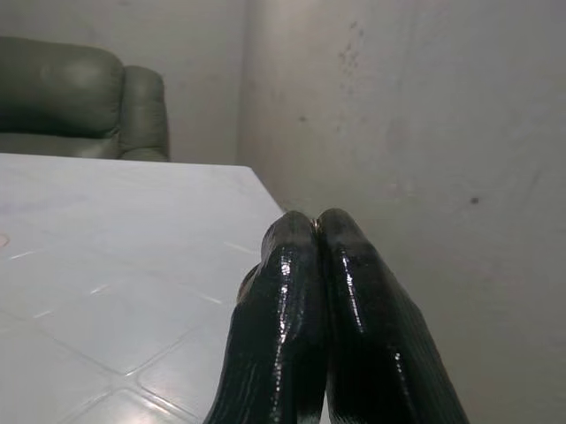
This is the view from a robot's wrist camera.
pixel 108,299 distance from lens - 334 mm
farther one between pixel 80,282 and pixel 413,188 - pixel 413,188
depth reading for pixel 381,261 - 74 mm
